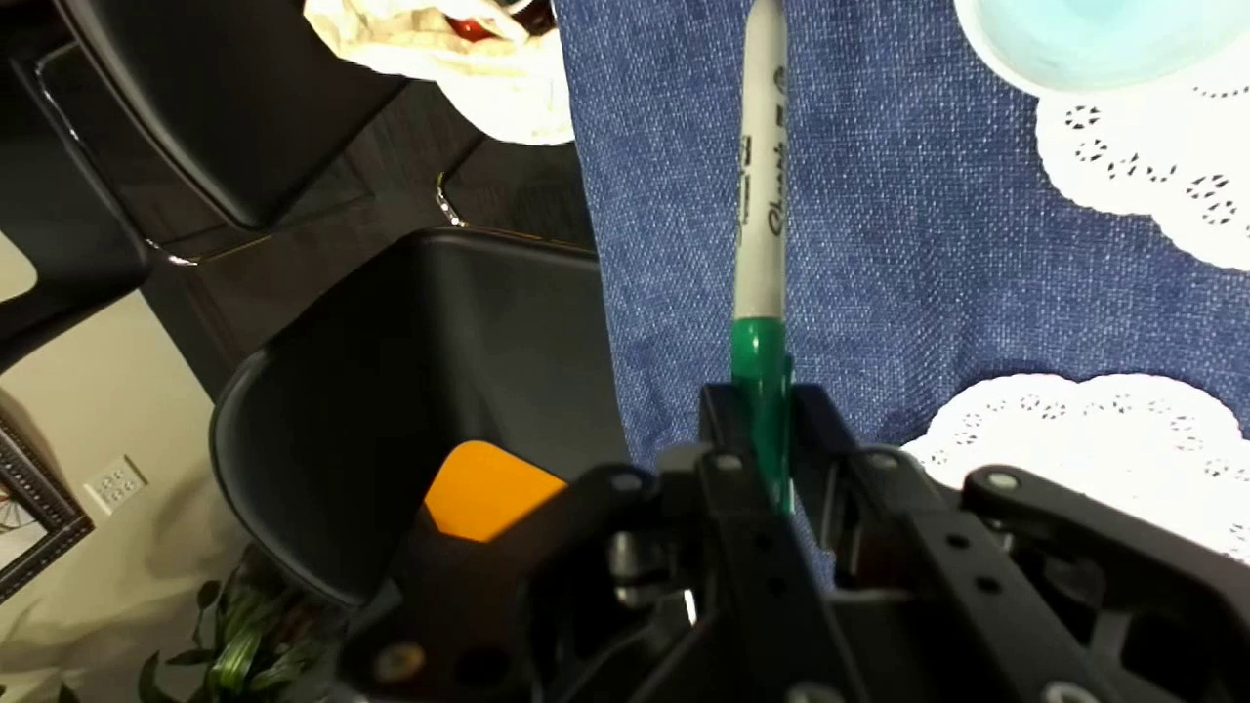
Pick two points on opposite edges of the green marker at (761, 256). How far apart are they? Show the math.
True size ≈ 1.1 cm
Edge pixels: (736, 256), (784, 256)
Apparent size = 784 - 736 = 48 px
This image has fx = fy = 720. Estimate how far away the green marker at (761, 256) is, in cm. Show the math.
Distance = focal length * true size / apparent size = 720 * 1.1 / 48 = 16.5 cm
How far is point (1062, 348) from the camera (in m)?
0.408
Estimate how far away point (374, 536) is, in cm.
98.4
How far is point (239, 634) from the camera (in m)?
1.703
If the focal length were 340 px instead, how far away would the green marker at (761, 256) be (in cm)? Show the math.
Distance = focal length * true size / apparent size = 340 * 1.1 / 48 = 7.8 cm
